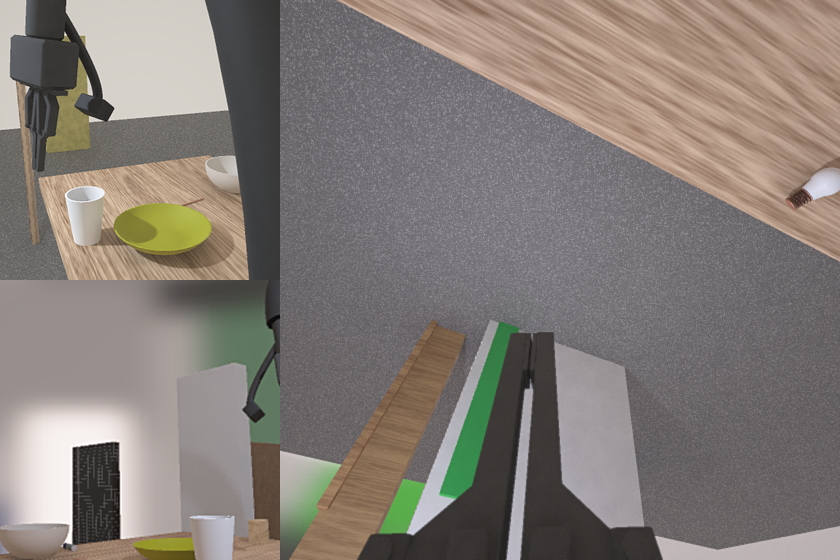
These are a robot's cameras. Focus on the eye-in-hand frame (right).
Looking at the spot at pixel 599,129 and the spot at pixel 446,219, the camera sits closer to the spot at pixel 599,129.
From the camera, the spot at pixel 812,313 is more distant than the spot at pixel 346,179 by 0.2 m.
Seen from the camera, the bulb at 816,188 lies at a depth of 0.2 m.
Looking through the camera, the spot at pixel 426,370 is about 1.4 m away.
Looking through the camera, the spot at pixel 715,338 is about 1.5 m away.
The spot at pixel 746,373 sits 1.6 m from the camera.
